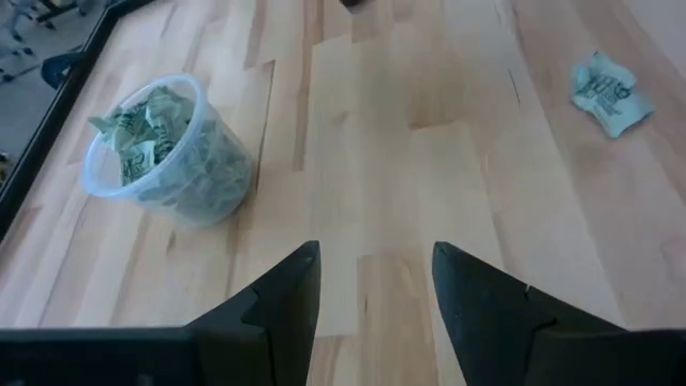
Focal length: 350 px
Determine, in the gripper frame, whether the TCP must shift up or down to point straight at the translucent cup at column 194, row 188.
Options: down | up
down

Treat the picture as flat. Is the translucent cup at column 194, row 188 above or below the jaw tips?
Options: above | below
above

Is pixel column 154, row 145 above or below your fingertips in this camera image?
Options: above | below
above

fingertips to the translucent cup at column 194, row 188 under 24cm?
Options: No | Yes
Yes

